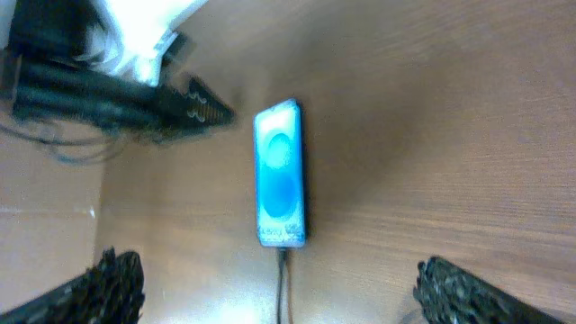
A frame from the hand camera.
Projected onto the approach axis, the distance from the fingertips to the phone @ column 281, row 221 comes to eight inches.
